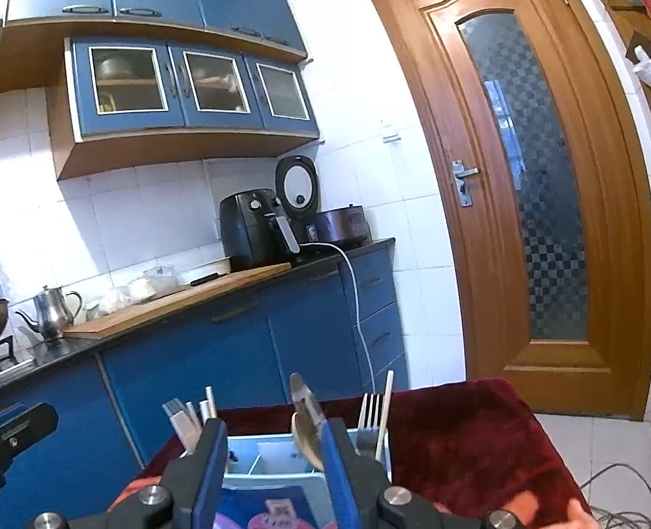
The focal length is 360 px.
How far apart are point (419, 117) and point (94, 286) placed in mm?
1370

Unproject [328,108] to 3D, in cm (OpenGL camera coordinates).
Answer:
(3.4, 74.2, -159.9)

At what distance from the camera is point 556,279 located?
1166 millimetres

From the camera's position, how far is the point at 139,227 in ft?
3.976

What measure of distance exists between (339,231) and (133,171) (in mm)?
842

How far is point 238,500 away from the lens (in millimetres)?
237

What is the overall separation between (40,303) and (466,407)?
1113mm

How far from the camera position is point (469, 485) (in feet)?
1.022

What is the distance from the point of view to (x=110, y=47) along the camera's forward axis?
2.859 ft

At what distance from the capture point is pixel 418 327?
5.163ft

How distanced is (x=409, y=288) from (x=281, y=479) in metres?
1.393

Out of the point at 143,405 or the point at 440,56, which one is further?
the point at 440,56

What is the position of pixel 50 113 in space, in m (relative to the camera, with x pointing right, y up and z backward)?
(-0.918, 0.604, -0.922)

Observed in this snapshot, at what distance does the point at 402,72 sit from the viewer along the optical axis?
135.4 cm

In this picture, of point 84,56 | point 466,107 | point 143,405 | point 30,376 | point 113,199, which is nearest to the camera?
point 30,376

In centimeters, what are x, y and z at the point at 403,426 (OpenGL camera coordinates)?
(11.6, -22.1, -46.1)

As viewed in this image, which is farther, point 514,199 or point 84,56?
point 514,199

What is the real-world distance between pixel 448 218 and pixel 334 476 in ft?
4.590

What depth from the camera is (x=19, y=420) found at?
0.414 ft

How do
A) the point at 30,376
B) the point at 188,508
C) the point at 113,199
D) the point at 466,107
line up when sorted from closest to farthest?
the point at 188,508, the point at 30,376, the point at 113,199, the point at 466,107

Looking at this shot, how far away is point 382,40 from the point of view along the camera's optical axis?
135.7cm

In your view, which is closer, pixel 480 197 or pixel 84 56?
pixel 84 56

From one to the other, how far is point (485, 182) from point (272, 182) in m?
1.014
